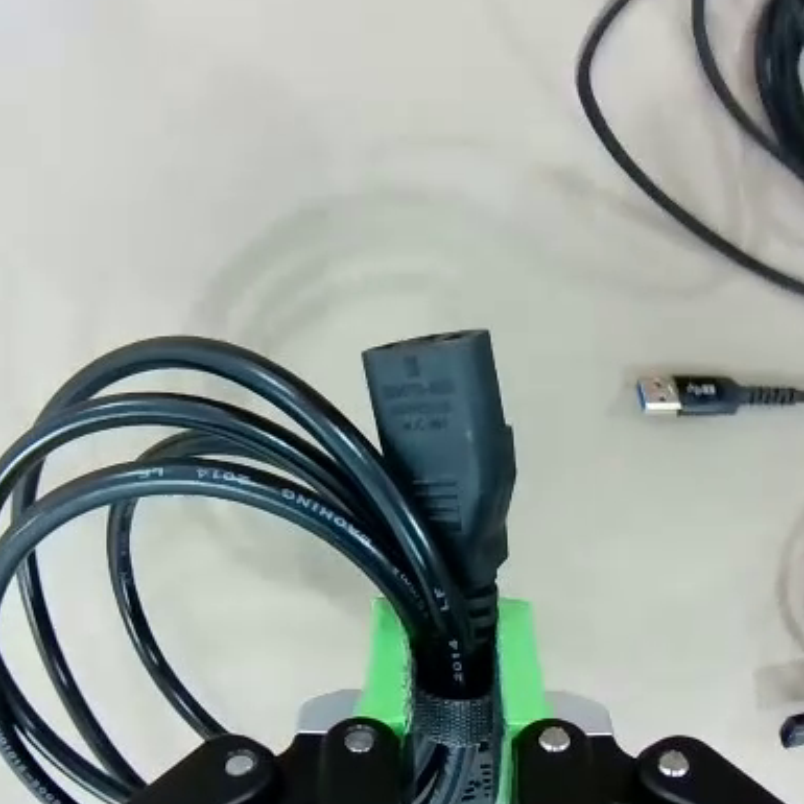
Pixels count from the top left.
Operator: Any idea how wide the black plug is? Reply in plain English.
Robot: The black plug is roughly 1.9 centimetres across.
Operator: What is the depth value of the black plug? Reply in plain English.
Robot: In this image, the depth of the black plug is roughly 12.6 centimetres.
